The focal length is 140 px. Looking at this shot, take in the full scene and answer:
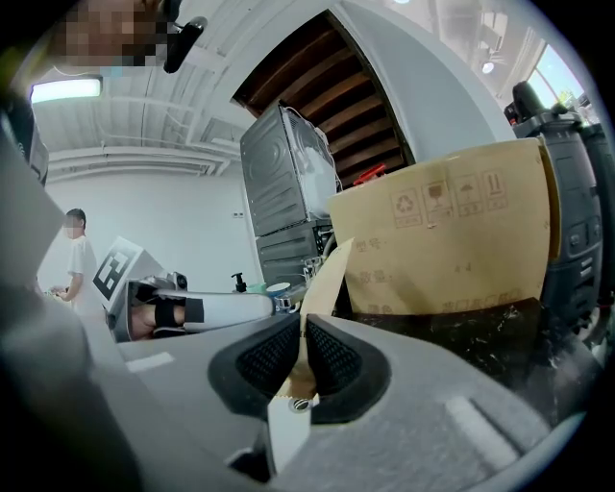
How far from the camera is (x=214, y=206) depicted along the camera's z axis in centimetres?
215.3

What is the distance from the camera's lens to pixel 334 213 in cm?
32.9

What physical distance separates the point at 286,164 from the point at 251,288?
0.644m

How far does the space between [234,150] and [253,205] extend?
1508 millimetres

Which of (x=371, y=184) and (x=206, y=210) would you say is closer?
(x=371, y=184)

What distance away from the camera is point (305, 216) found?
71.2 centimetres

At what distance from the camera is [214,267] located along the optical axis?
199.7 centimetres

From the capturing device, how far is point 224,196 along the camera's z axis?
7.562 ft

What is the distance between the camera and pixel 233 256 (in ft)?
7.469

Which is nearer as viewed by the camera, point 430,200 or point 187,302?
point 187,302

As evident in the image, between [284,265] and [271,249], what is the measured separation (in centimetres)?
14.4

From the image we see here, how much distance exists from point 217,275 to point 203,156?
177.7cm

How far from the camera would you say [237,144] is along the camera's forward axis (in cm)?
170.7

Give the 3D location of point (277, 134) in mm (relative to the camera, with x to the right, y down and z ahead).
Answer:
(-165, -651, 739)

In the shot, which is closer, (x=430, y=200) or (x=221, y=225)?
(x=430, y=200)

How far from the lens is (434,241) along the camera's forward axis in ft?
0.713

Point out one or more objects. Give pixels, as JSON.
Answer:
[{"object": "package", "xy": [332, 274]}]

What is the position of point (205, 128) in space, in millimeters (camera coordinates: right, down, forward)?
(-1227, -1416, 1296)
